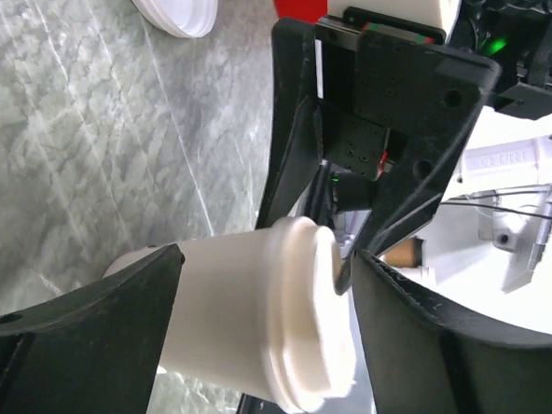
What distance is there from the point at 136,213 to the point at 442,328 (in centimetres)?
19.8

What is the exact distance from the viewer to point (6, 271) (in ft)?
0.518

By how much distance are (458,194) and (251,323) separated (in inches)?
16.35

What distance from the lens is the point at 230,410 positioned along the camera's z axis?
302 mm

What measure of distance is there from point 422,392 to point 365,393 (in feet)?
2.361

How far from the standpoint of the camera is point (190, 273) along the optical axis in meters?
0.174

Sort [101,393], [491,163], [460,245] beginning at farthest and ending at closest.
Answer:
[460,245] → [491,163] → [101,393]

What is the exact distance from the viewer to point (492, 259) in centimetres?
118.6

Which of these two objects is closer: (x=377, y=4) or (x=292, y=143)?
(x=377, y=4)

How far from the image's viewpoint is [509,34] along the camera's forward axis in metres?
0.211

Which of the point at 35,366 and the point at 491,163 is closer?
the point at 35,366

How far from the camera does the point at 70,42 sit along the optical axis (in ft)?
0.640

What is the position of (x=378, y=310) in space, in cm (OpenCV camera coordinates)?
(3.1, 3.2, 11.0)

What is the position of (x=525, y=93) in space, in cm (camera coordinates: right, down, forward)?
(15.7, -7.1, 22.7)

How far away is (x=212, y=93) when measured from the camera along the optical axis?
1.027ft

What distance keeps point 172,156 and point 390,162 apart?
0.489 feet

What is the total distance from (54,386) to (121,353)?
1.15 inches

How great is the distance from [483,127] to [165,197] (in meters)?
0.384

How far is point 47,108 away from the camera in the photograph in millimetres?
180

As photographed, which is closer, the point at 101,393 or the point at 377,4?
the point at 101,393

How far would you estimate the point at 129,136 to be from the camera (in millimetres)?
227

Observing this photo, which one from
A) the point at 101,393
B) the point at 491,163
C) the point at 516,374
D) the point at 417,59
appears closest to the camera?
the point at 516,374

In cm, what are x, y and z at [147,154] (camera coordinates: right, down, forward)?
(-8.4, -3.4, 24.0)
